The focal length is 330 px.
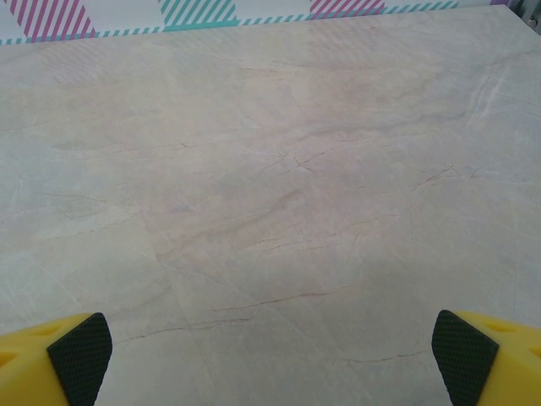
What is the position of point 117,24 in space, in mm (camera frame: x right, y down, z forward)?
(-166, -200, 366)

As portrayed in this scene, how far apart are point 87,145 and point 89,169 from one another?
2.9 cm

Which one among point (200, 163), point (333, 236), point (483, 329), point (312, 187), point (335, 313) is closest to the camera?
point (483, 329)

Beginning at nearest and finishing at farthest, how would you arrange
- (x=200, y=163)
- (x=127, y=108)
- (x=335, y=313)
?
1. (x=335, y=313)
2. (x=200, y=163)
3. (x=127, y=108)

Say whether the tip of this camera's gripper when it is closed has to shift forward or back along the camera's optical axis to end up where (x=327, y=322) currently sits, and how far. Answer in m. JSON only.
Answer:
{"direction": "forward", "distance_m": 0.066}

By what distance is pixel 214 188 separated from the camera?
21.9 centimetres

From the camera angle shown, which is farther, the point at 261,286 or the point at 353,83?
the point at 353,83

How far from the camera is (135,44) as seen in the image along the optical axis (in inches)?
13.96

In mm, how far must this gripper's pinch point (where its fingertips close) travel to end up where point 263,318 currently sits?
73

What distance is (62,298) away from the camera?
0.580 feet

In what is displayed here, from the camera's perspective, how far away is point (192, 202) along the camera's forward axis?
0.695 feet

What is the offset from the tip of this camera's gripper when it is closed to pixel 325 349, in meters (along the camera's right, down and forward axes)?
(0.025, 0.032, 0.059)

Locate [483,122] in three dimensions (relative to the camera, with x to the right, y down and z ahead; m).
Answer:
(0.158, -0.060, 0.240)

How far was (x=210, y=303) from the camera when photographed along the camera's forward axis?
0.555 ft

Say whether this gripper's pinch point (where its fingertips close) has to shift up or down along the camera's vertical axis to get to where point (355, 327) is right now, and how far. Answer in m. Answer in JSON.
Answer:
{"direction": "down", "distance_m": 0.023}

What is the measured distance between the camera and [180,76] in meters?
0.306

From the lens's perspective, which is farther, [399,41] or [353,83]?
[399,41]

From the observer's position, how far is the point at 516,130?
0.232 metres

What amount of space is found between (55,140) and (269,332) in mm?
226

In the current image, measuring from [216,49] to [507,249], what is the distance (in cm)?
30.0

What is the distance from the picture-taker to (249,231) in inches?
7.68

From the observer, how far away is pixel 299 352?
15.2cm

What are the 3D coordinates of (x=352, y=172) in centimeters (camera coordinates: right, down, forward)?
(5.6, -2.1, 21.8)

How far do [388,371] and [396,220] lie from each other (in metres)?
0.083

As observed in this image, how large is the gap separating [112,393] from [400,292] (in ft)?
0.468

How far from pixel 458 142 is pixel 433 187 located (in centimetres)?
4.9
